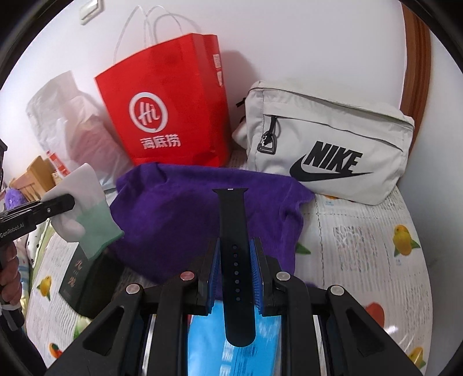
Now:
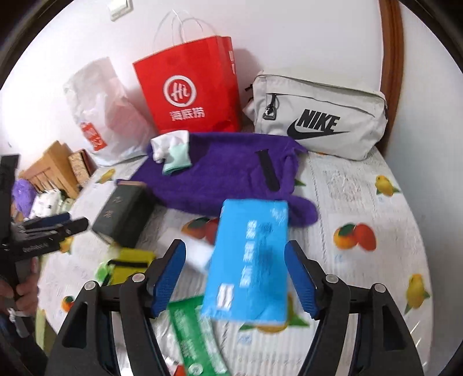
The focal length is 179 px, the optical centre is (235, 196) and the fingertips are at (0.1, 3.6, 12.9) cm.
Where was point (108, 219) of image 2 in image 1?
[71, 288]
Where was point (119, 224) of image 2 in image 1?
[83, 295]
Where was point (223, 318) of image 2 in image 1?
out of view
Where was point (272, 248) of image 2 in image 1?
[253, 374]
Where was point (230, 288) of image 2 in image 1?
out of view
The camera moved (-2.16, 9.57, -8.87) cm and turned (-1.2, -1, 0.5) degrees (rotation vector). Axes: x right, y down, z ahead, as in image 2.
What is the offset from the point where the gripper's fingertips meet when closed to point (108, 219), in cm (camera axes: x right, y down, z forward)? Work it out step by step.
In image 1: (71, 288)
Lens distortion: too large to triangulate
Depth ≈ 24.5 cm
Right of the camera ≈ -21.6 cm
Down from the camera ≈ 3.9 cm
From the fingertips = (right, down, depth) - fingertips = (-21.6, 3.9, 24.5) - (0.1, 3.6, 12.9) = (-21.7, 0.3, 11.6) cm
If I closed now, would that point be between the fingertips? no
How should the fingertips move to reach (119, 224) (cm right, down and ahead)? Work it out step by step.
In image 1: (83, 295)
Lens distortion: too large to triangulate
Depth ≈ 24.1 cm
Right of the camera ≈ -18.6 cm
Down from the camera ≈ 4.5 cm
From the fingertips = (right, down, depth) - fingertips = (-18.6, 4.5, 24.1) - (0.1, 3.6, 12.9) = (-18.7, 0.9, 11.2) cm
If I closed now, would that point be between the fingertips? no
